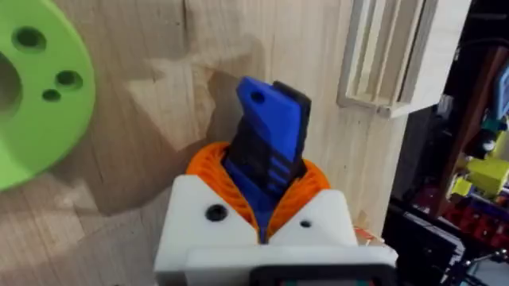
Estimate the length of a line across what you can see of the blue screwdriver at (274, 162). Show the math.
True span ~ 5.0 cm
Edge pixels: (225, 152), (304, 169)
Span in the image = sqrt((304 - 225)**2 + (169 - 152)**2) = 81 px
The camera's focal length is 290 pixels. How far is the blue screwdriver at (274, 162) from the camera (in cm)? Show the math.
Depth = focal length * true span / span in the image = 290 * 5.0 / 81 = 17.9 cm
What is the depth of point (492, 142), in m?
1.04
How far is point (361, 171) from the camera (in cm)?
36.4
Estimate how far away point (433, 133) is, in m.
3.08
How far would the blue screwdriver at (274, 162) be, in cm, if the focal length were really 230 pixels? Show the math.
Depth = focal length * true span / span in the image = 230 * 5.0 / 81 = 14.2 cm
